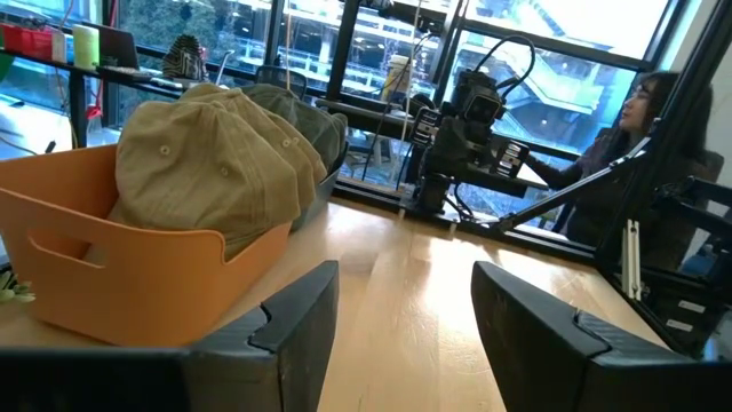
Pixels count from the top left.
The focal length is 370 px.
**Forward distance along the gripper's axis, fingertips to the tan hats (meters)? Roughly is fine.**
0.21 m

**Relative to my gripper, is the tan hats on the left or the right?**
left

